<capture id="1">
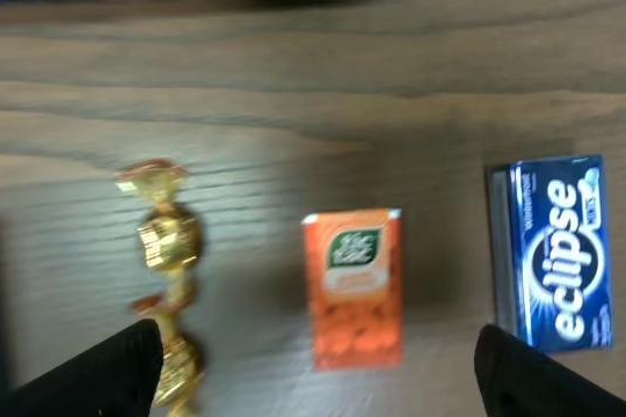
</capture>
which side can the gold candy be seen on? Left
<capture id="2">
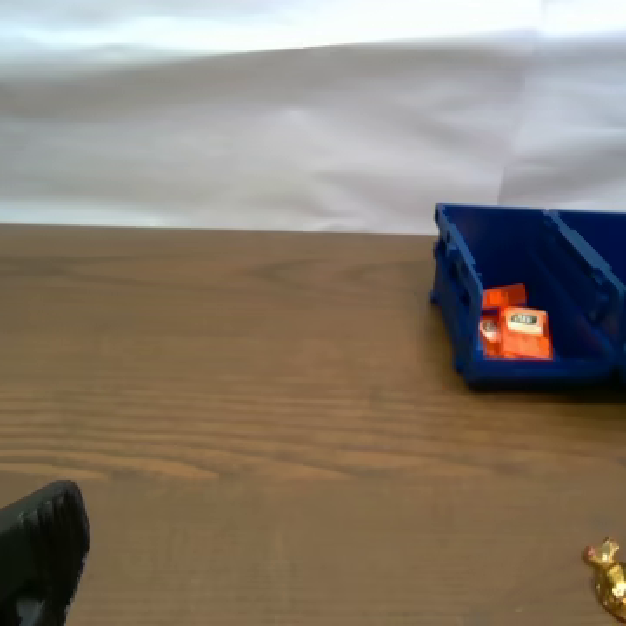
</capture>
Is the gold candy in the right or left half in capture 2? Right
